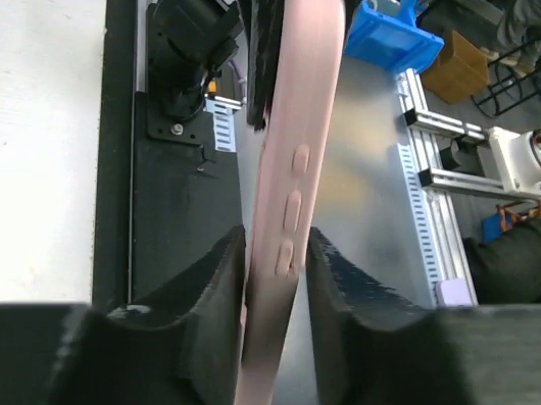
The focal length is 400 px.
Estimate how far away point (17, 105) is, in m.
0.399
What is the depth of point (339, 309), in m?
0.075
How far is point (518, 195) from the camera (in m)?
0.866
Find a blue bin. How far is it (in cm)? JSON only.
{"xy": [384, 40], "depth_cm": 70.4}
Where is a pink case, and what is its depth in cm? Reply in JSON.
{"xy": [313, 11], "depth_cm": 9.3}
